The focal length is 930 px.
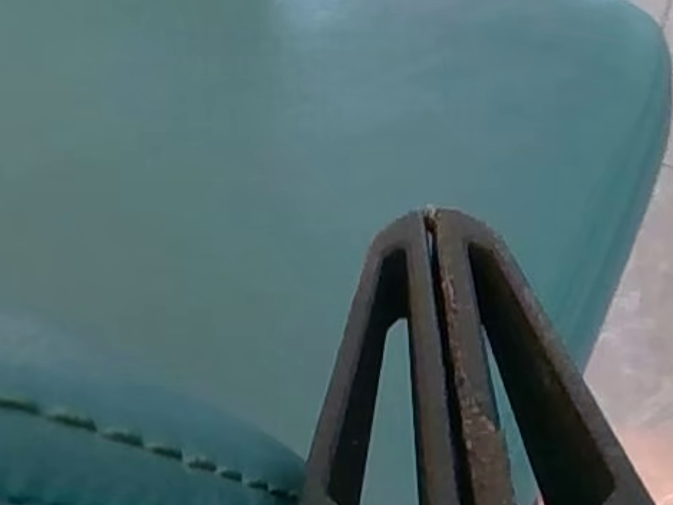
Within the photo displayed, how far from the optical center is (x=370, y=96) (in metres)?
0.317

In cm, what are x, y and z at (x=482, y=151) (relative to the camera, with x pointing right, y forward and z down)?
(4.8, 29.8, -3.3)

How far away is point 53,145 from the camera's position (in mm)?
288

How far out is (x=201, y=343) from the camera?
24.5 centimetres

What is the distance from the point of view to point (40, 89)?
31.3 cm

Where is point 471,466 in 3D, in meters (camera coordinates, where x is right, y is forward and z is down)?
(0.012, 0.081, 0.019)

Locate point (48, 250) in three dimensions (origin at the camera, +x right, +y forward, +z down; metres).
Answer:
(-0.078, 0.253, -0.001)

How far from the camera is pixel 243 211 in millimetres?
262

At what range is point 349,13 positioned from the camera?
350mm

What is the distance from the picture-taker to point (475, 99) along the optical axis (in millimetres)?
318

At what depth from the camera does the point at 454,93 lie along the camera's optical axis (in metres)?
0.318

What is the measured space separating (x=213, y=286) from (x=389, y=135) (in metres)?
0.088

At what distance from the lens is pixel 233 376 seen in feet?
0.800
